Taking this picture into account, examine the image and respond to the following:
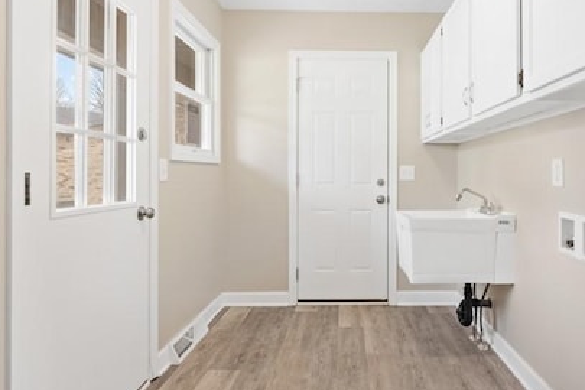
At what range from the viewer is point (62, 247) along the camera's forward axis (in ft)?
5.58

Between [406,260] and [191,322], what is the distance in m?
1.40

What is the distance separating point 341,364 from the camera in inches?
98.0

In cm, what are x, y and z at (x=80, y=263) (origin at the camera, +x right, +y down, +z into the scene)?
(-77, 25, 180)

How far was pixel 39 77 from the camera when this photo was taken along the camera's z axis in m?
1.57

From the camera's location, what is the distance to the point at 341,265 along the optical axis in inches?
145

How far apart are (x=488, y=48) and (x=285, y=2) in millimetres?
1991

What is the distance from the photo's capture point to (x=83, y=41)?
5.91 feet

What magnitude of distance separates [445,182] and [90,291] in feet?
8.72

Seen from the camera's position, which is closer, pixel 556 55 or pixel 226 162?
pixel 556 55

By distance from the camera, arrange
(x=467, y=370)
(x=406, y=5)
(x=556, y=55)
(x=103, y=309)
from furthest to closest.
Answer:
(x=406, y=5) → (x=467, y=370) → (x=103, y=309) → (x=556, y=55)

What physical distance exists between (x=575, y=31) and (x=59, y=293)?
1852mm

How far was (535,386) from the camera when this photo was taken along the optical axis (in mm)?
1995

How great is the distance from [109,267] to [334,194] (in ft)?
6.64

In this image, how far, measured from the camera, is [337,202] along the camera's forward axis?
12.1ft

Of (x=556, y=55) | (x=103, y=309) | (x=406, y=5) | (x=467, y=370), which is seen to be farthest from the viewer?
(x=406, y=5)

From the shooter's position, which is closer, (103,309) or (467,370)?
(103,309)

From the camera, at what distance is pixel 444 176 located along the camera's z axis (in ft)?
11.6

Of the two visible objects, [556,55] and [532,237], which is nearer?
[556,55]

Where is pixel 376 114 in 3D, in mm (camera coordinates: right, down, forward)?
(696, -661, 3605)

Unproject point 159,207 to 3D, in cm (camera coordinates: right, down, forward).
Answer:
(-68, 6, 250)

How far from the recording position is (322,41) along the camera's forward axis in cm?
361

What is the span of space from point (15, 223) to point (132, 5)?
119 cm
